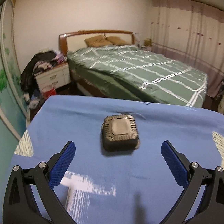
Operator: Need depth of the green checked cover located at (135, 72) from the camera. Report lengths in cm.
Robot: Depth: 93.1 cm.
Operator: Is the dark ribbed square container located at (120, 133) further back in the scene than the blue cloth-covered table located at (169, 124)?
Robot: no
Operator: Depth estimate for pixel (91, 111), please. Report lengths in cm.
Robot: That's 25.4 cm.
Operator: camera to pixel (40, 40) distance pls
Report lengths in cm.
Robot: Roughly 122.5 cm from the viewpoint.
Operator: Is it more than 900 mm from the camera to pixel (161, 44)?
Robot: yes
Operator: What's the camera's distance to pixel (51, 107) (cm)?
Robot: Estimated at 26.2 cm.
